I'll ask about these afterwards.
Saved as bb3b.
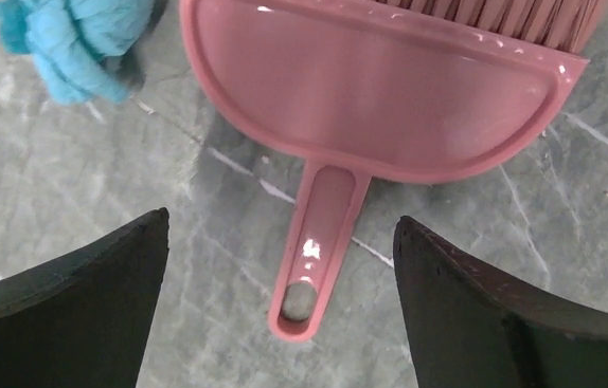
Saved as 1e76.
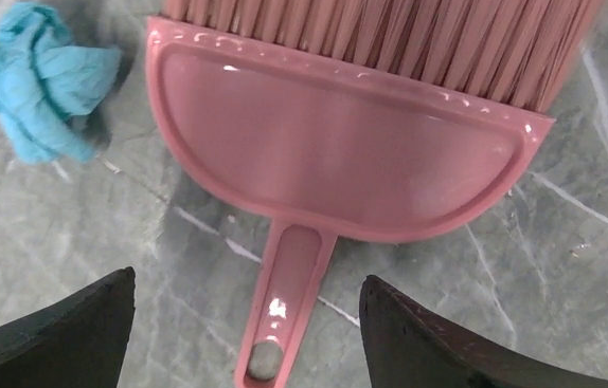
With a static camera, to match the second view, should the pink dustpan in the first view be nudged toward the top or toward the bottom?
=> toward the bottom
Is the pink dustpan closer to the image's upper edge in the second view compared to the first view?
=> no
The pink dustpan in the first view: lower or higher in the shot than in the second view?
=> higher
